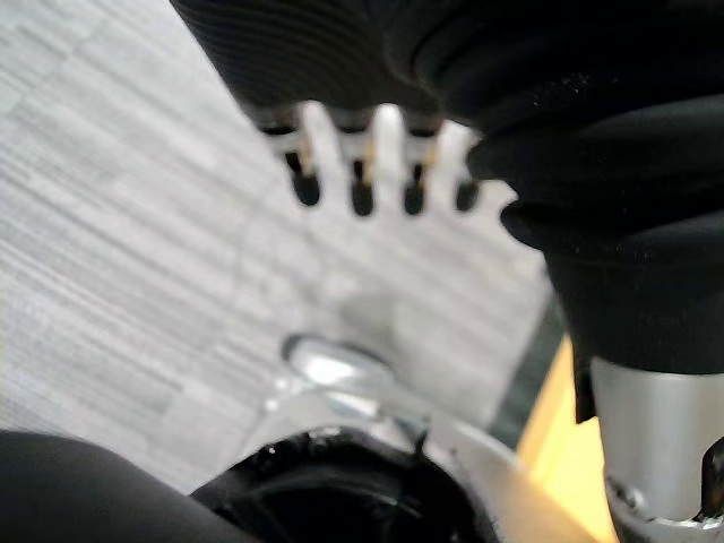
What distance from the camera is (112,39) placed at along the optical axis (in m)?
0.554

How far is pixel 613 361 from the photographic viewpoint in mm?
67

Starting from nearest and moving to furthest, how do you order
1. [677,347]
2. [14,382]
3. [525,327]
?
[677,347] → [14,382] → [525,327]

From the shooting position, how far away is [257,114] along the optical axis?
10.3 centimetres

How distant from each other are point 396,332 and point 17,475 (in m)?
0.572

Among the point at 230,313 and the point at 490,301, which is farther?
the point at 490,301

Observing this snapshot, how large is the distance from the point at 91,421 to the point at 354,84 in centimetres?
63.0

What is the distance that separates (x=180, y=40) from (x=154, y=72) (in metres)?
0.077

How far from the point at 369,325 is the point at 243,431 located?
0.264 m

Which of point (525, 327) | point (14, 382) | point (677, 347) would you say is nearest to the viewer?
point (677, 347)

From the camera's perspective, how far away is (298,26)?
0.234ft

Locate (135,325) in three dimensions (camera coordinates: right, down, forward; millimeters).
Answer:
(-361, 66, 520)

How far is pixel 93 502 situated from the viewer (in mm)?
63

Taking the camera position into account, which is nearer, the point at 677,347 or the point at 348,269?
the point at 677,347

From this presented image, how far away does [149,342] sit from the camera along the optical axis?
1.727ft

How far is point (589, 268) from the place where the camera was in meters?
0.060

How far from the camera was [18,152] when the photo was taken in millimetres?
510

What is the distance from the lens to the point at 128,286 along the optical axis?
0.521 meters

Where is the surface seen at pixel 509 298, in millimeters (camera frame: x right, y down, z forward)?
(275, 32, 682)

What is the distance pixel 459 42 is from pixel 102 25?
0.777m

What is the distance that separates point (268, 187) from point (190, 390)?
355 mm

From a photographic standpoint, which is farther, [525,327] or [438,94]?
[525,327]

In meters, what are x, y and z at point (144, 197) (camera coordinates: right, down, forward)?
(-0.360, -0.133, 0.538)
